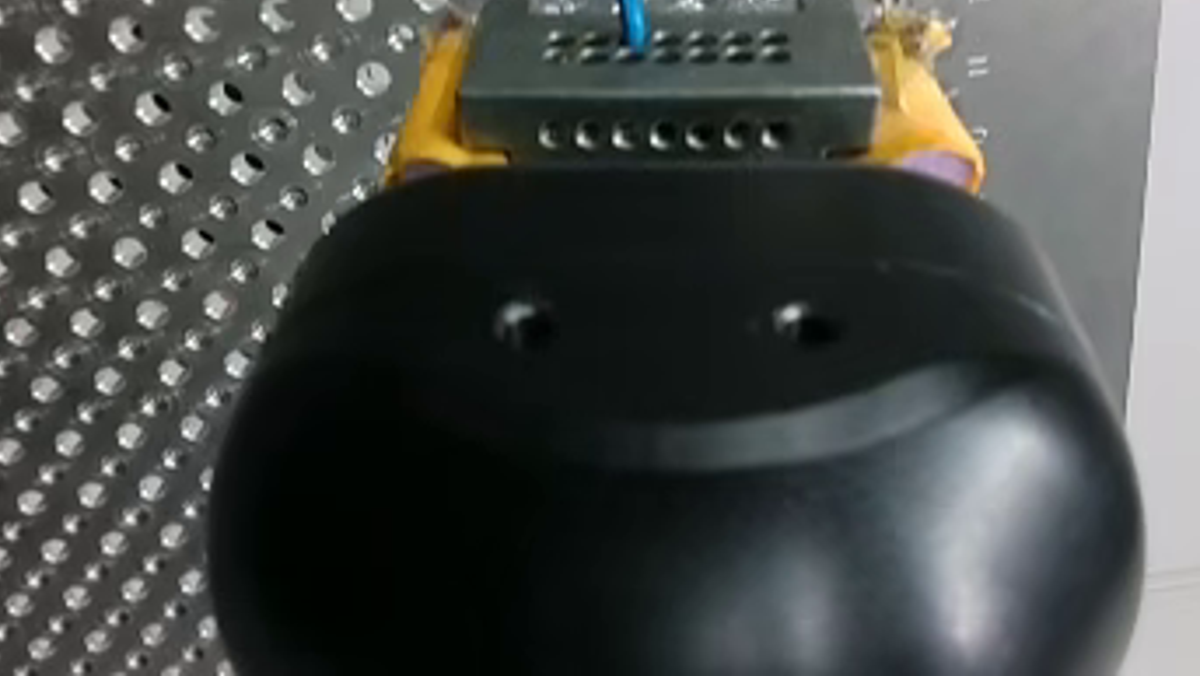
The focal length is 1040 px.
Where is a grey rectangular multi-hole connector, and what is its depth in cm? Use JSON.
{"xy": [750, 82], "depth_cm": 12.1}
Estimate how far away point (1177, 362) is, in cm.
114.7
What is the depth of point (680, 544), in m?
0.066
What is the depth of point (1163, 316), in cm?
112.1
